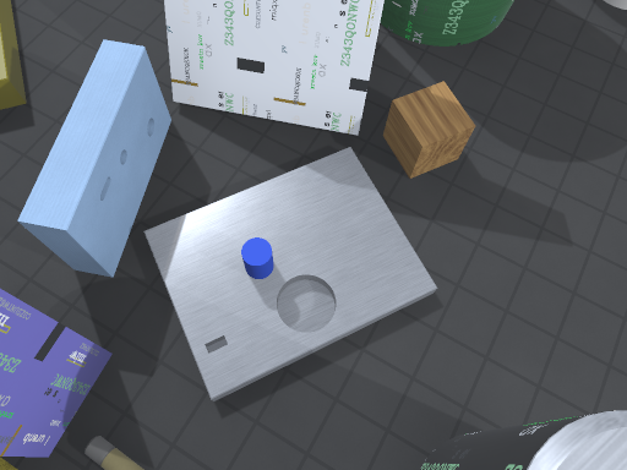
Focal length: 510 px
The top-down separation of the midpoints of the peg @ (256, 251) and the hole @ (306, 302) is 31 mm.
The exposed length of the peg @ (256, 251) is 19 mm.
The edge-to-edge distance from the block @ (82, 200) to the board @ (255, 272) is 10 mm.
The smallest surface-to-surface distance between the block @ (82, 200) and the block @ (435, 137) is 126 mm.
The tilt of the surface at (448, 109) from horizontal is 0 deg.
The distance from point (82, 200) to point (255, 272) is 82 mm.
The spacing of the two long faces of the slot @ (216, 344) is 5 mm.
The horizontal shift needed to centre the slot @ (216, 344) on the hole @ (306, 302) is 47 mm.
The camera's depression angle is 66 deg.
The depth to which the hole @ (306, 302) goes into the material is 8 mm.
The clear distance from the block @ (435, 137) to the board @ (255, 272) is 24 mm.
